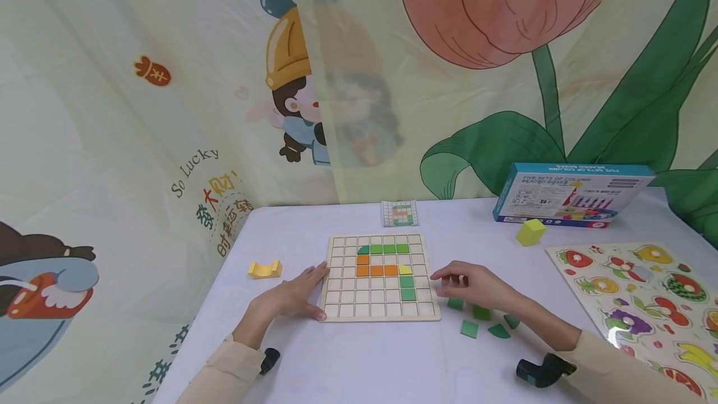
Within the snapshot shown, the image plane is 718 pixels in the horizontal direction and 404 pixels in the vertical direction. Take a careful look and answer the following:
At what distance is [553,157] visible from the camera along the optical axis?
583 mm

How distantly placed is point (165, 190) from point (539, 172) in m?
0.731

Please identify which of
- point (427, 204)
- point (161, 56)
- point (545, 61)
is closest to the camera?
point (545, 61)

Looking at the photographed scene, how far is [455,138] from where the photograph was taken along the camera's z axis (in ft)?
1.835

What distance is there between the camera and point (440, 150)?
58.3 centimetres

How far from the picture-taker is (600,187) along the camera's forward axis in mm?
496

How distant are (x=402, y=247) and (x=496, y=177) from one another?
0.290 meters

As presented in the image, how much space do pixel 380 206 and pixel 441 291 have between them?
30.2 cm

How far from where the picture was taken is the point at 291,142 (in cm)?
60.0

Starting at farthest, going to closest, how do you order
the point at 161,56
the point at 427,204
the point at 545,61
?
the point at 427,204, the point at 161,56, the point at 545,61

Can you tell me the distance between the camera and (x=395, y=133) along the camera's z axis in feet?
1.832

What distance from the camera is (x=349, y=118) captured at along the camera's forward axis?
1.744 feet

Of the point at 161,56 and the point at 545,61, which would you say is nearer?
the point at 545,61

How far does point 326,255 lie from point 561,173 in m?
0.503

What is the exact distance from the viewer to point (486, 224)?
0.622 metres

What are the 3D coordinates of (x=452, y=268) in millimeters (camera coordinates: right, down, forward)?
(161, 128, 463)

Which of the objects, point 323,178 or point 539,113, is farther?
point 323,178

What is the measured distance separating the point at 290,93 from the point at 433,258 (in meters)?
0.473

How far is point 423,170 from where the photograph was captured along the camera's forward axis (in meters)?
0.629

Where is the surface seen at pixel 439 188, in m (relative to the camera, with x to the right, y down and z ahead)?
(0.199, -0.038, 0.665)

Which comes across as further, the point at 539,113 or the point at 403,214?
the point at 403,214

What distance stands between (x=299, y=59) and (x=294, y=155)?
22.6cm

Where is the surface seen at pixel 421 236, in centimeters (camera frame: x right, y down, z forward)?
(14.0, 8.7, 60.7)
